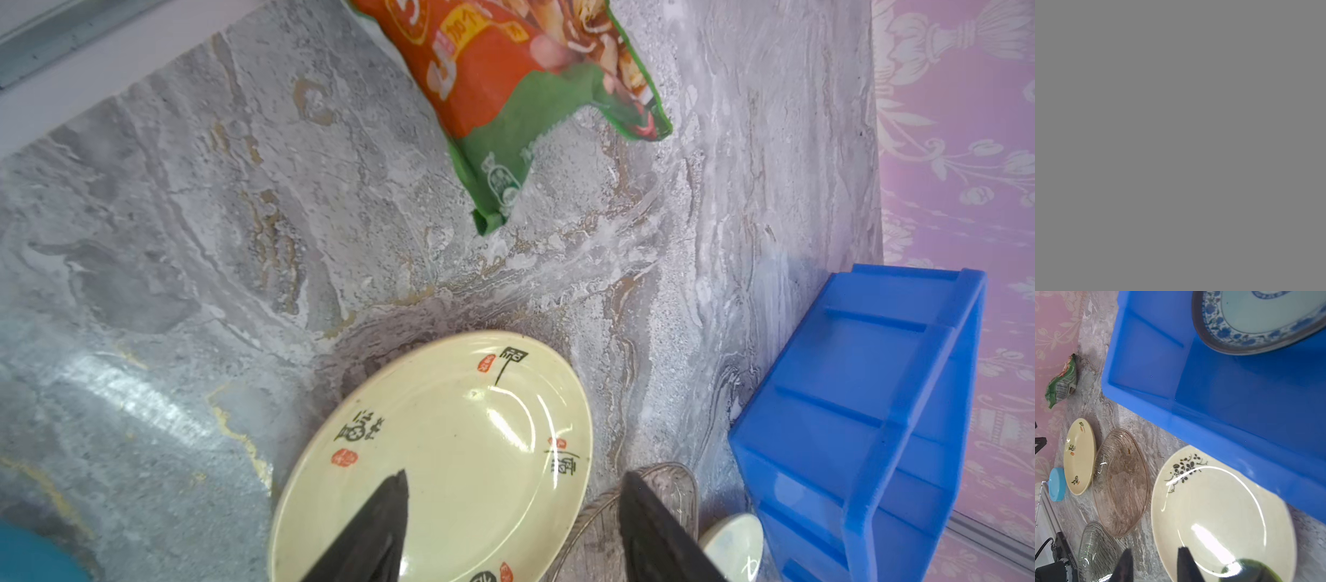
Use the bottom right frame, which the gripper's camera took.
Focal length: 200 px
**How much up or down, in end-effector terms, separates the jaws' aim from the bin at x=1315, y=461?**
up by 11 millimeters

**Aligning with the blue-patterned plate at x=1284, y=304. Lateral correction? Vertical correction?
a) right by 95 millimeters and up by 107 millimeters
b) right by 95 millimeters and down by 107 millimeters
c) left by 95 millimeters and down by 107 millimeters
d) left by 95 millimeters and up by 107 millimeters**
a

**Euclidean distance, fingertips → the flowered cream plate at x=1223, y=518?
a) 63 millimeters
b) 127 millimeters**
b

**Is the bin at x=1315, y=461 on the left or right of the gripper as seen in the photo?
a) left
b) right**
b

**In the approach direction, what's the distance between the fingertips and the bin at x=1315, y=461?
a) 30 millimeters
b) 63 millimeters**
b

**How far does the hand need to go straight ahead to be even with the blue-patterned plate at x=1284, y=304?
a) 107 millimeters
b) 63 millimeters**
a

